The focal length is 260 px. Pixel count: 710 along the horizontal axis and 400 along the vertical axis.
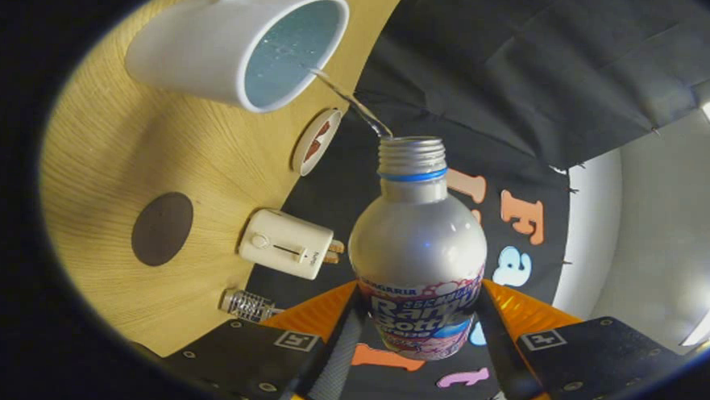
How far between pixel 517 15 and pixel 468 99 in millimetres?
425

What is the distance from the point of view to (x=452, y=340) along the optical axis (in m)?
0.12

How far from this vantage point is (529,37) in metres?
0.51

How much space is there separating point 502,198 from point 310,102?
0.88 meters

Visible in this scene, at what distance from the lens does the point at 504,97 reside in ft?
2.51

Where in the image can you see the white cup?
(213, 53)

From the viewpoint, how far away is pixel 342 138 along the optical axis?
97.0cm

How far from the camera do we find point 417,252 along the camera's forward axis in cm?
10.0

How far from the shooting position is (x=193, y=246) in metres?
0.30

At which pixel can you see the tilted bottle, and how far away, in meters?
[419,243], 0.100 meters

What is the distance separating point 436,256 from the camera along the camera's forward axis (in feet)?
0.32

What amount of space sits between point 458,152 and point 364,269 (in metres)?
1.00

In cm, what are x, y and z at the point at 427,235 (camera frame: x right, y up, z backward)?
(2.8, -1.6, -10.0)

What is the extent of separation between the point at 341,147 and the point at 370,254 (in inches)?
34.92

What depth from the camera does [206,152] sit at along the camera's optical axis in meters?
0.24

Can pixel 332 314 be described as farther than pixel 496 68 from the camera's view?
No

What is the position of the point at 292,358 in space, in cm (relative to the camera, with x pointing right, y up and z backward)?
(-2.5, -6.0, -7.2)

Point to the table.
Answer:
(125, 147)

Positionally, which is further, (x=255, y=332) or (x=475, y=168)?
(x=475, y=168)

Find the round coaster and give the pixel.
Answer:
(161, 228)

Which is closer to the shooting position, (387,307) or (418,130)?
(387,307)
